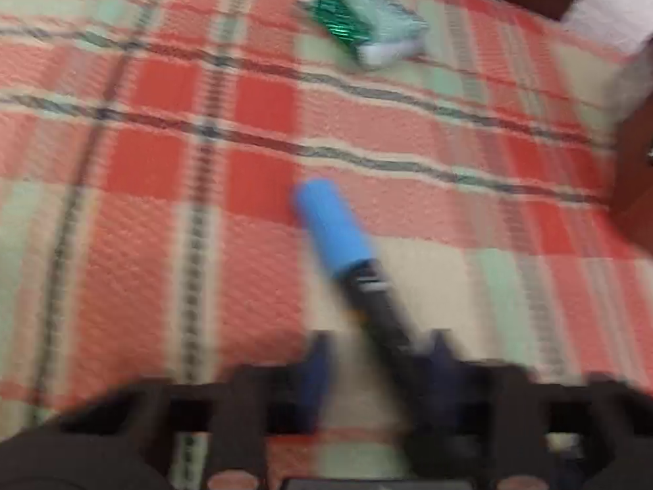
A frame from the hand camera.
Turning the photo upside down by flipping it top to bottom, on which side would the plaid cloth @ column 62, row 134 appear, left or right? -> left
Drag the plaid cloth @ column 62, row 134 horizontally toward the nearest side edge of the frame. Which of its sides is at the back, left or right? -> right
